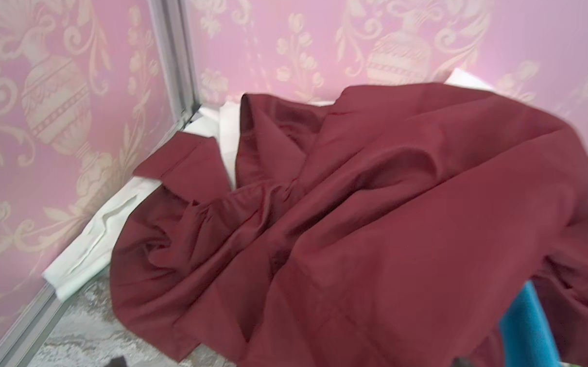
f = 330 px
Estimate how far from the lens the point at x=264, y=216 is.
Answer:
307 mm
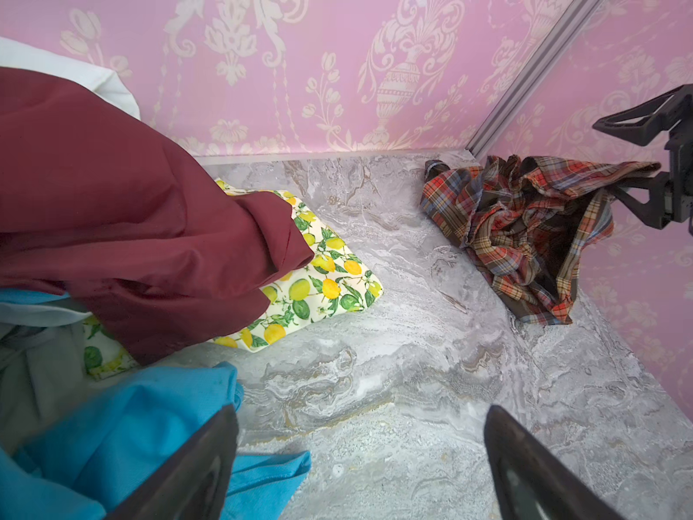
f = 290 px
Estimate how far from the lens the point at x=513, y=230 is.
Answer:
463 mm
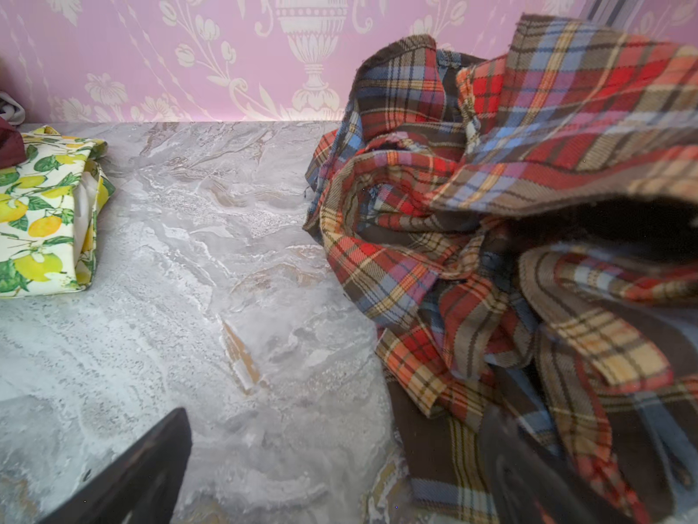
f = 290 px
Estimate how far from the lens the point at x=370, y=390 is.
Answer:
175 mm
